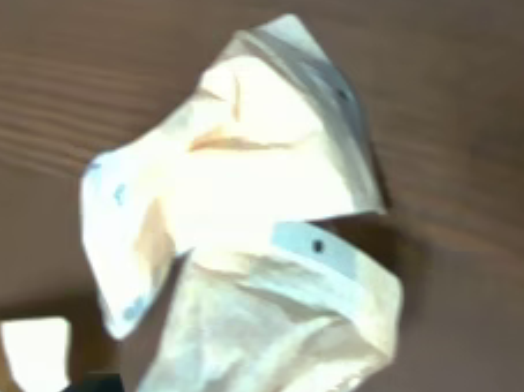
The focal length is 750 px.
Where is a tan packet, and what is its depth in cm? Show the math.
Pixel: (255, 160)
Edge pixels: (84, 232), (356, 99)
Apparent span = √((356 − 84)² + (232 − 99)²) = 303 px
Actual span ≈ 17.8 cm
Distance = focal length × actual span ÷ apparent span = 750 × 17.8 ÷ 303 = 44.1 cm
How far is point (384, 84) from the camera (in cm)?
48.2
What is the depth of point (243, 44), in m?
0.458
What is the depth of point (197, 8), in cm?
51.5
